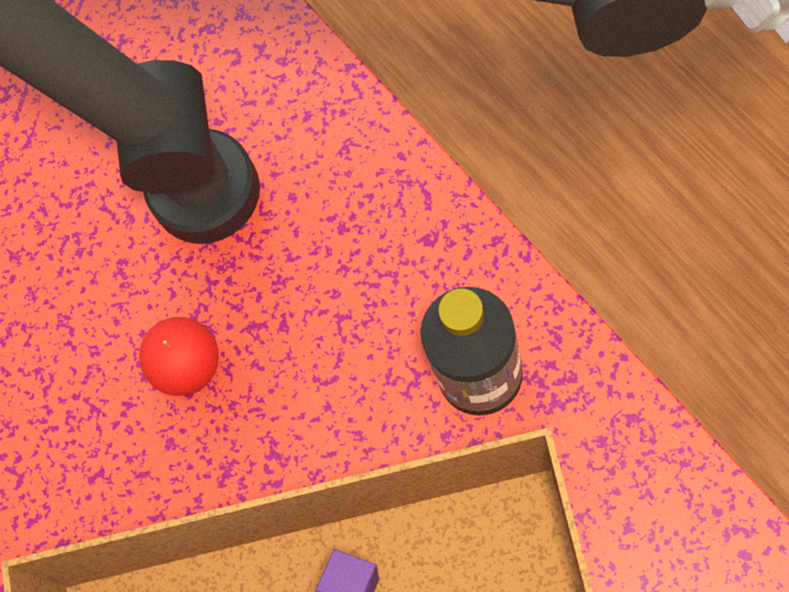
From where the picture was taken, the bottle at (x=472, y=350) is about 0.992 meters away.
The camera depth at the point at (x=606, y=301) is 1.839 meters.
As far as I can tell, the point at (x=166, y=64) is 1.068 meters from the camera.
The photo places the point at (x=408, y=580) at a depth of 1.078 meters.
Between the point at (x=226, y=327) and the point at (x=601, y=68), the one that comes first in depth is the point at (x=226, y=327).
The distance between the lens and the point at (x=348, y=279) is 1.167 meters.
